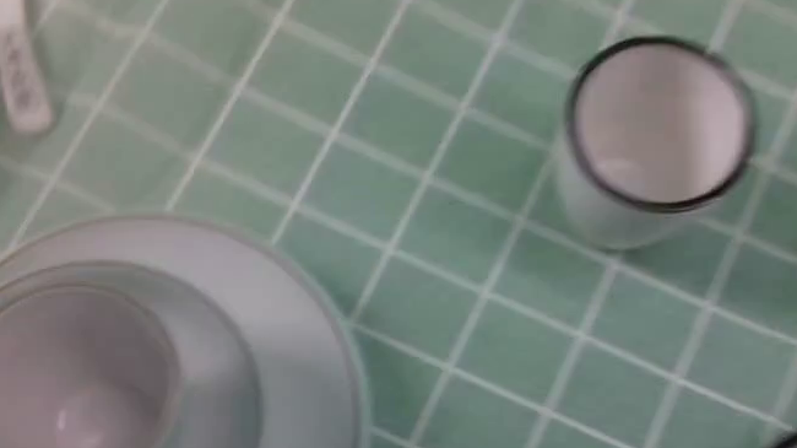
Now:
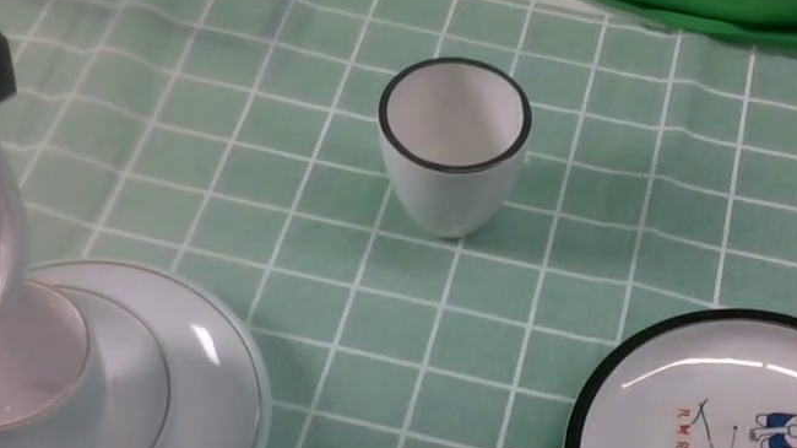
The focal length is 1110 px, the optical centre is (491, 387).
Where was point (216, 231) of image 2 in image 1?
[335, 188]
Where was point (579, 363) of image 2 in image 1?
[726, 438]
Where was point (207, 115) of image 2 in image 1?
[348, 20]
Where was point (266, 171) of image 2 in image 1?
[406, 113]
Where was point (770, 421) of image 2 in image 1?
out of view
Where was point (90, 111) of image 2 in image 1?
out of view
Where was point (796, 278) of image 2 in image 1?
out of view
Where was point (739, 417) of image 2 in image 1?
out of view
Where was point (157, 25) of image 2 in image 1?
out of view
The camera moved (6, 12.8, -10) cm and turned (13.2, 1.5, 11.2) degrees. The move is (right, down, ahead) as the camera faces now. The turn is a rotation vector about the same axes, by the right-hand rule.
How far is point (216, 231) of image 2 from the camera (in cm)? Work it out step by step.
Same point in image 1: (335, 188)
Lens distortion: small
With the camera's turn undone = (335, 188) rotated by (-13.2, -1.5, -11.2) degrees = (297, 481)
Parallax in y = 481 − 231 = 250 px
Pixels from centre = 481 − 387 = 94 px
Depth = (focal length × move down − pixels from centre × move ahead) / parallax = (1110 × 12.8 − 94 × (-10)) / 250 = (14208 − (-940)) / 250 = 15148 / 250 = 60.6 cm
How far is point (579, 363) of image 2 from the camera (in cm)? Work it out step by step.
Same point in image 1: (726, 438)
Lens distortion: small
With the camera's turn undone = (726, 438) rotated by (-13.2, -1.5, -11.2) degrees = (734, 653)
Parallax in y = 653 − 363 = 290 px
Pixels from centre = 653 − 387 = 266 px
Depth = (focal length × move down − pixels from centre × move ahead) / parallax = (1110 × 12.8 − 266 × (-10)) / 290 = (14208 − (-2660)) / 290 = 16868 / 290 = 58.2 cm
